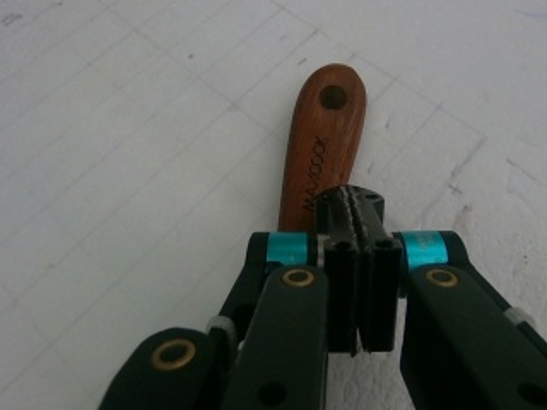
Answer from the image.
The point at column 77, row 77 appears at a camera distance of 15.2 centimeters.
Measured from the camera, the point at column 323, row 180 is 10.2 centimeters away.
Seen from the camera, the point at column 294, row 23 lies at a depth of 15.2 centimeters.
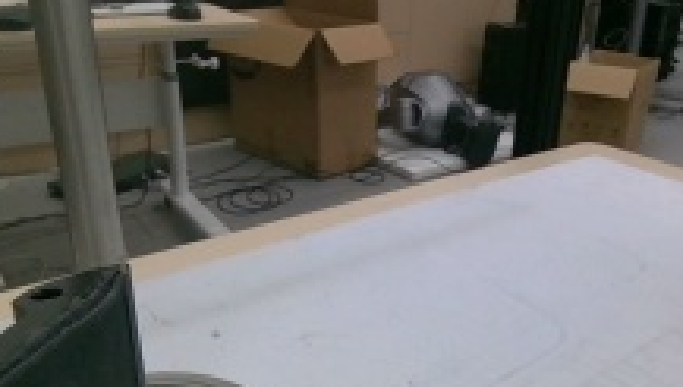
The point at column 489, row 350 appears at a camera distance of 41.0 centimeters.
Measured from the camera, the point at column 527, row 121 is 175.7 centimeters away.
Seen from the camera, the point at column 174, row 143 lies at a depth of 214.8 centimeters.
